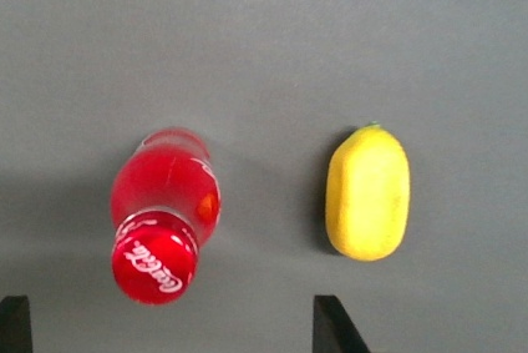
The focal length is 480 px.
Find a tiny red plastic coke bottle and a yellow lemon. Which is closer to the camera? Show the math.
Tiny red plastic coke bottle: pixel (167, 196), depth ~ 17.8 cm
Yellow lemon: pixel (369, 167), depth ~ 29.6 cm
Depths: 17.8 < 29.6
Closer: tiny red plastic coke bottle
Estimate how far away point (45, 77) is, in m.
0.324
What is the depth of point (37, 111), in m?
0.327
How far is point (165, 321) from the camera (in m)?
0.347
